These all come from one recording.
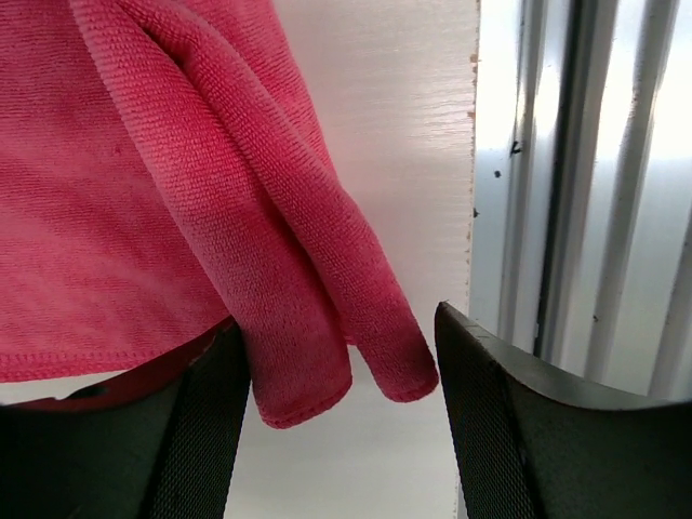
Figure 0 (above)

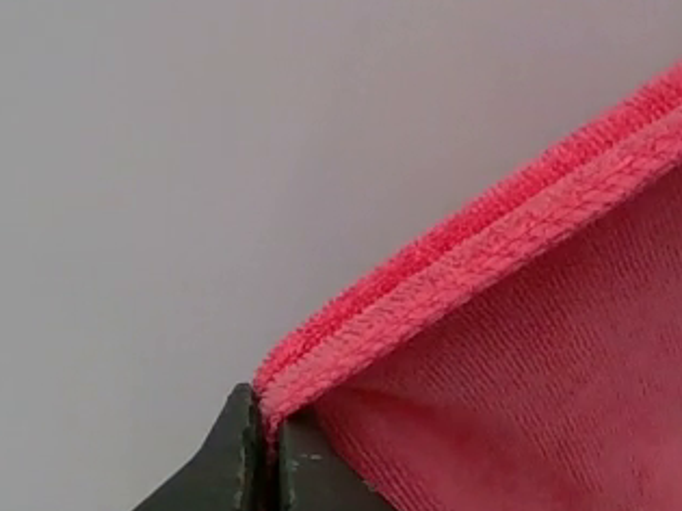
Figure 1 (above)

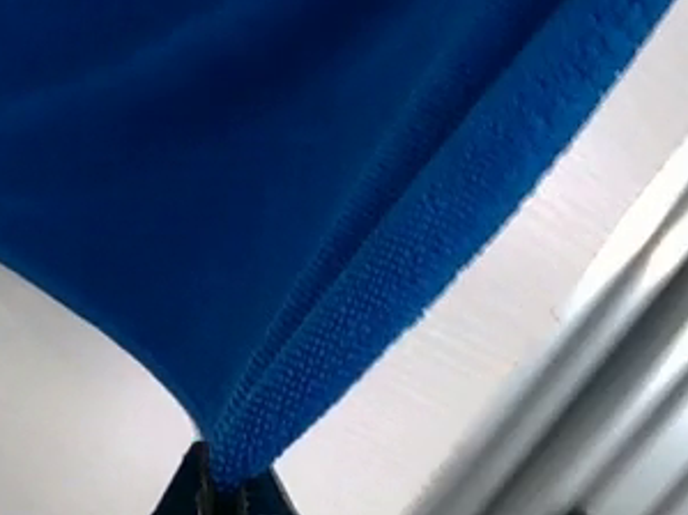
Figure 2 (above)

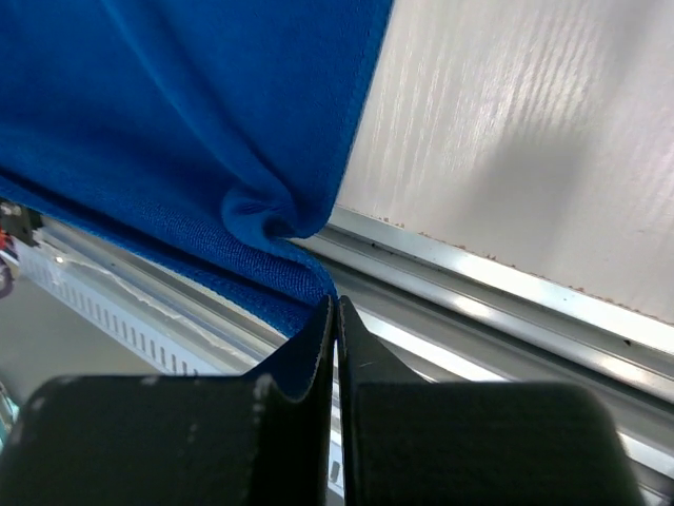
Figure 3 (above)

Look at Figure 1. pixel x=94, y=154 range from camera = 40 cm
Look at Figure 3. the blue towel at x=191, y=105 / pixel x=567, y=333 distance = 18 cm
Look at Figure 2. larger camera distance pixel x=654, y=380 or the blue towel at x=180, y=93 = pixel x=654, y=380
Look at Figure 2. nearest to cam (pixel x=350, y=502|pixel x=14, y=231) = pixel x=14, y=231
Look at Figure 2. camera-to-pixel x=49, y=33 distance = 25 cm
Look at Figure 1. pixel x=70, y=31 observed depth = 37 cm
